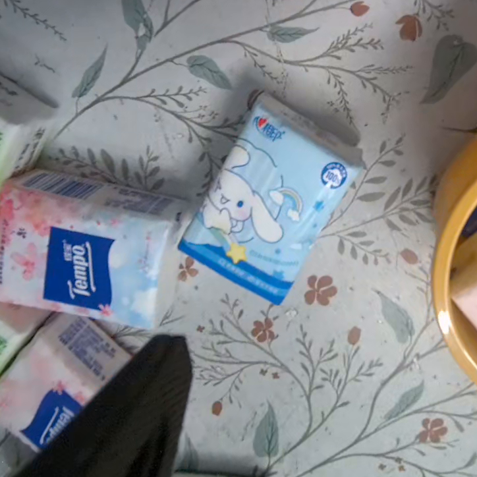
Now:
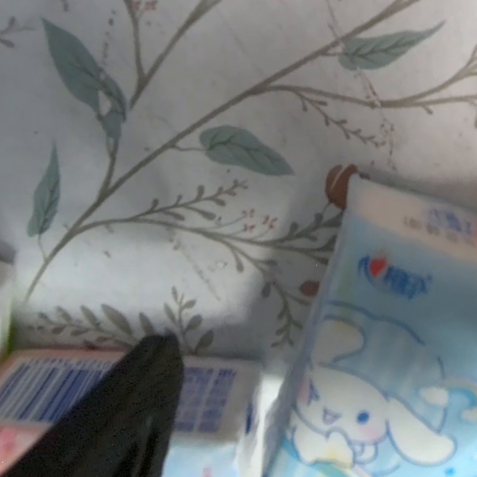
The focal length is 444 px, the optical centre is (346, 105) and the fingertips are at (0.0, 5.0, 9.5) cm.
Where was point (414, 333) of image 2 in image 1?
[272, 160]
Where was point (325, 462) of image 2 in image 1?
[216, 228]
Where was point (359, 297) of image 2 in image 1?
[250, 136]
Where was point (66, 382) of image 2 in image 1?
[72, 183]
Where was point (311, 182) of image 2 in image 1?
[240, 95]
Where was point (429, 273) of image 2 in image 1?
[285, 130]
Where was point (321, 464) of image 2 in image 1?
[213, 229]
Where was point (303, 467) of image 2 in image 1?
[204, 230]
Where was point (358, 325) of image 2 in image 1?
[247, 150]
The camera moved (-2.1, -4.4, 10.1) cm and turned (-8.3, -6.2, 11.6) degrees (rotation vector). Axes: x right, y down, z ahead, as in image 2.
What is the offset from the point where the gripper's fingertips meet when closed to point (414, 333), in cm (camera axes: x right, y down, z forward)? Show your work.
Same point in image 1: (272, 160)
Lens distortion: small
With the camera's turn undone = (272, 160) rotated by (8.3, 6.2, -11.6) degrees = (327, 104)
Parallax in y = 104 − 333 = -229 px
Pixels from centre = 104 − 105 = -1 px
Depth = (focal length × move down − pixels from centre × move ahead) ÷ parallax = (444 × (-4.4) − (-1) × 10.1) ÷ (-229) = (-1953.6 − (-10.1)) ÷ (-229) = -1943.5 ÷ (-229) = 8.5 cm
Right of the camera ≈ 1.3 cm
Down from the camera ≈ 4.1 cm
From the fingertips = (right, down, depth) − fingertips = (1.3, 4.1, 8.5) − (0.0, 5.0, 9.5) = (1.3, -0.9, -1.0) cm
Between the fingers? maybe
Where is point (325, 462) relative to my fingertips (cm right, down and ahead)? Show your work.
Same point in image 1: (216, 228)
Lens distortion: small
With the camera's turn undone = (216, 228) rotated by (8.3, 6.2, -11.6) degrees = (289, 177)
Parallax in y = 177 − 462 = -285 px
Pixels from centre = 177 − 105 = 72 px
Depth = (focal length × move down − pixels from centre × move ahead) ÷ parallax = (444 × (-4.4) − 72 × 10.1) ÷ (-285) = (-1953.6 − 727.2) ÷ (-285) = -2680.8 ÷ (-285) = 9.4 cm
Right of the camera ≈ -0.4 cm
Down from the camera ≈ 7.1 cm
From the fingertips = (right, down, depth) − fingertips = (-0.4, 7.1, 9.4) − (0.0, 5.0, 9.5) = (-0.4, 2.1, -0.1) cm
Between the fingers? maybe
